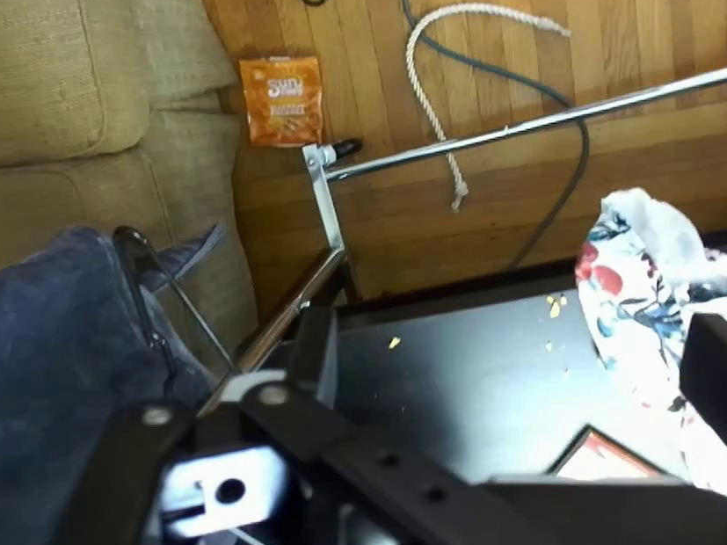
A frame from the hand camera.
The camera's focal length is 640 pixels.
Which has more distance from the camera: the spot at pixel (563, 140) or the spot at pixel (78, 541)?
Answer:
the spot at pixel (563, 140)
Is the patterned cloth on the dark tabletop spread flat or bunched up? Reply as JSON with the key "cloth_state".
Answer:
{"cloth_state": "bunched up"}
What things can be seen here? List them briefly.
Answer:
Couch, dark blue fabric, orange packet, white rope, dark cable, metal rails, dark tabletop, crumbs, floral cloth, wooden floor, gripper parts
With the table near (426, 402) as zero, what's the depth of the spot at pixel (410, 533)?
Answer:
approximately -69.4 cm
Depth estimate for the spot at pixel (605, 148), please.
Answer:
approximately 106.3 cm
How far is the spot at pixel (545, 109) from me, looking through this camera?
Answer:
approximately 106.0 cm
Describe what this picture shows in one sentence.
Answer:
A wrist or gripper camera looks down on a dark tabletop with crumbs and a floral cloth, beside a tan couch and a wooden floor where an orange packet and a white rope lie.
